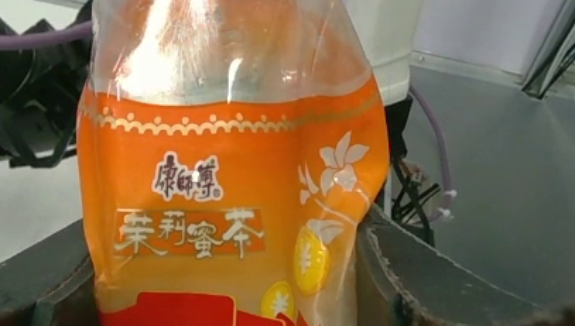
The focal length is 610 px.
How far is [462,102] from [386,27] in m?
0.376

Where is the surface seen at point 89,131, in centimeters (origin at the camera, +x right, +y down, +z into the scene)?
(-2.8, -0.5, 8.7)

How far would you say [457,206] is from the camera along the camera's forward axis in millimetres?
709

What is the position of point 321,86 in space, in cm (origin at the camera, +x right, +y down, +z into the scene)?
(0.5, -1.2, 9.8)

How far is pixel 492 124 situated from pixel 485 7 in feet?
0.560

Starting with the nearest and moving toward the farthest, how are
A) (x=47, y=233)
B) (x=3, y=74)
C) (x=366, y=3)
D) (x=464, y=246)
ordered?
(x=3, y=74) < (x=366, y=3) < (x=47, y=233) < (x=464, y=246)

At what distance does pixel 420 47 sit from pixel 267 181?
87.1 centimetres

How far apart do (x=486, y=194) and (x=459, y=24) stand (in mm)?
281

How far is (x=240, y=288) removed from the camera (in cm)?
8.7

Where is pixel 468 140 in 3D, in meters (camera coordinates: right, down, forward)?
(0.234, -0.030, 0.796)

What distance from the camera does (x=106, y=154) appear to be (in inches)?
3.33

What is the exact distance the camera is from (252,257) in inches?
3.45

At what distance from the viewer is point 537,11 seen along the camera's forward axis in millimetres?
850

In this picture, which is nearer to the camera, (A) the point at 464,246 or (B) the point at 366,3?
(B) the point at 366,3

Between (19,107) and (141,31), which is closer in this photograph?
(141,31)

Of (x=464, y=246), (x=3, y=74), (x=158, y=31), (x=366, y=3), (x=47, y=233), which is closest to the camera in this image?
(x=158, y=31)

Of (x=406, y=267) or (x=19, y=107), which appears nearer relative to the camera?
(x=406, y=267)

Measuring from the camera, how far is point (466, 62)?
92.2 centimetres

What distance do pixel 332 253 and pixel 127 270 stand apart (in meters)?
0.033

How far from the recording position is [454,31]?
0.891 metres

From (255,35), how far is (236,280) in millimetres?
36

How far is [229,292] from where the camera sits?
0.282 feet

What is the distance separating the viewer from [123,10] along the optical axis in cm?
9.0
